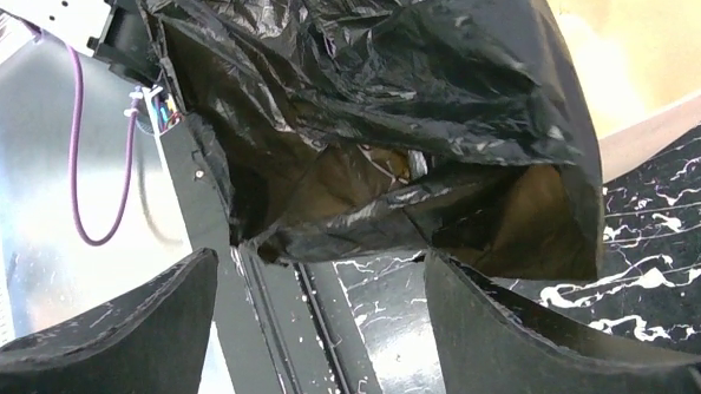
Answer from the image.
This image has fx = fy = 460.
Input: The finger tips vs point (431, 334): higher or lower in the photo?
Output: higher
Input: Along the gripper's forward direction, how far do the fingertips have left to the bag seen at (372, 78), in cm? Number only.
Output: 5.3
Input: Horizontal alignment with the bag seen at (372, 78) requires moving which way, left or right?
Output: right
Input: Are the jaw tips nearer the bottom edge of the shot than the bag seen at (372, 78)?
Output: yes
